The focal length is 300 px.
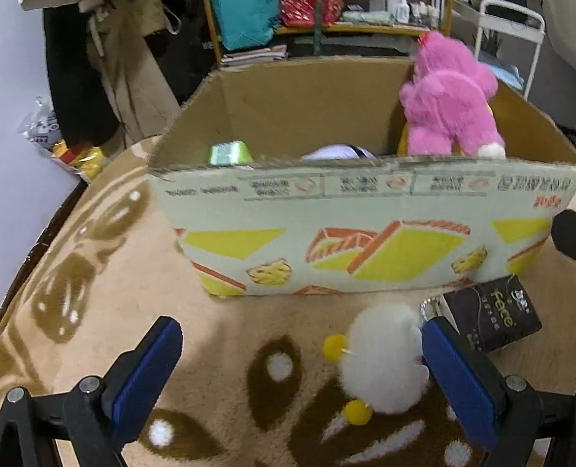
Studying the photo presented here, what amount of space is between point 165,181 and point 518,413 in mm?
154

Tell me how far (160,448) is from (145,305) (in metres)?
0.108

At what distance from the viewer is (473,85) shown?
0.149 meters

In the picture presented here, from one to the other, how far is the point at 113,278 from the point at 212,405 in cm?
14.6

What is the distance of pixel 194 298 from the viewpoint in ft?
0.688

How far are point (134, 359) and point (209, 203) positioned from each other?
0.264ft

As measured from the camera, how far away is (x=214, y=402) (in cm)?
16.1

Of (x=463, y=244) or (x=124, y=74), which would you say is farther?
(x=124, y=74)

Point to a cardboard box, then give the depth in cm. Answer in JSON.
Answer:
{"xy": [371, 233], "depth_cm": 15.1}

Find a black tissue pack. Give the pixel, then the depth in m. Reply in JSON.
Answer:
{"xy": [492, 319], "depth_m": 0.149}

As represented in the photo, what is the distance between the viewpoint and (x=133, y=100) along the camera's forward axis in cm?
80.6

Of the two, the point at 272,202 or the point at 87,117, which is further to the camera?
the point at 87,117

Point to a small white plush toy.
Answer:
(384, 363)

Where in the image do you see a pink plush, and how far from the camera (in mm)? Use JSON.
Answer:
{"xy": [448, 110], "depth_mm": 150}

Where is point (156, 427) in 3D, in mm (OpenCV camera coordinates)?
(-85, 122, 151)

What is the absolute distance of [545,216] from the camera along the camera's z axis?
0.438 ft

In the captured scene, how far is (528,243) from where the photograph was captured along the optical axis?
0.500ft

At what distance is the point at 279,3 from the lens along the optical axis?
2.178 ft

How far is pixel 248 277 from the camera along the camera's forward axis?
0.186 m

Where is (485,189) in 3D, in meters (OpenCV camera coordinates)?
(0.094, -0.021, 0.122)

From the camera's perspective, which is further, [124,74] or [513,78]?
[124,74]
